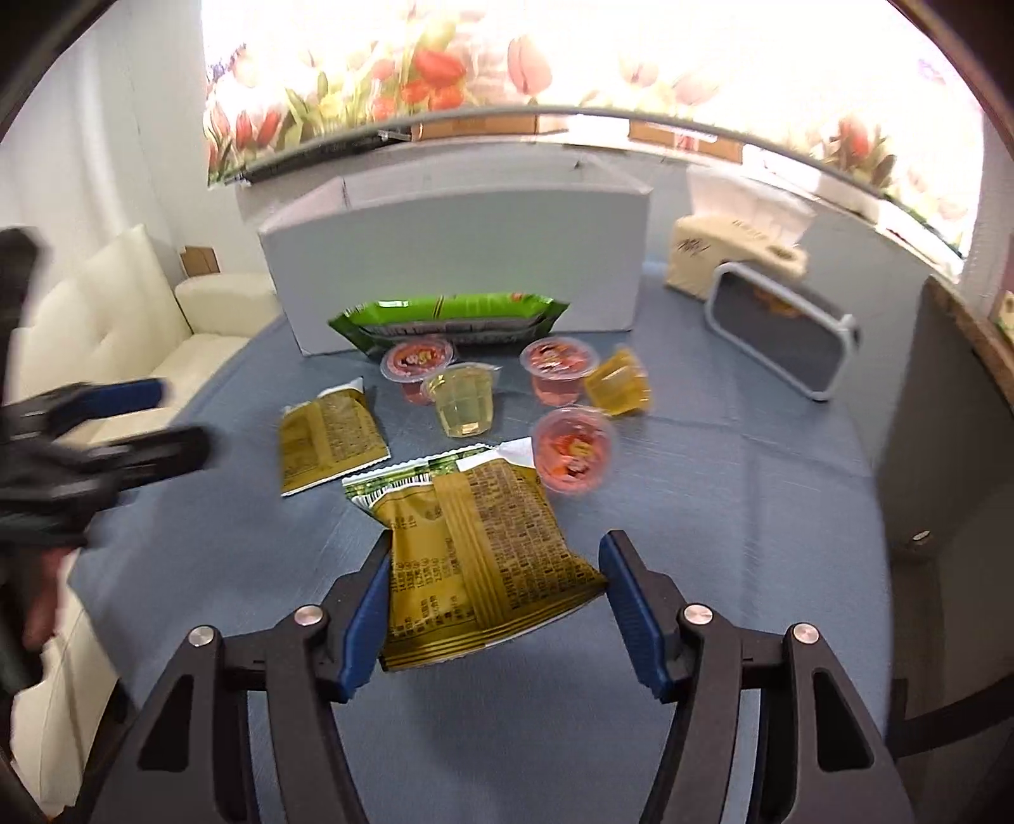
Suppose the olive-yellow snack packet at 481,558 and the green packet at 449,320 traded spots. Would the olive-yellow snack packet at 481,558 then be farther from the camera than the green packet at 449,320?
yes
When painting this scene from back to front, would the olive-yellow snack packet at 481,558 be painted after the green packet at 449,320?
yes
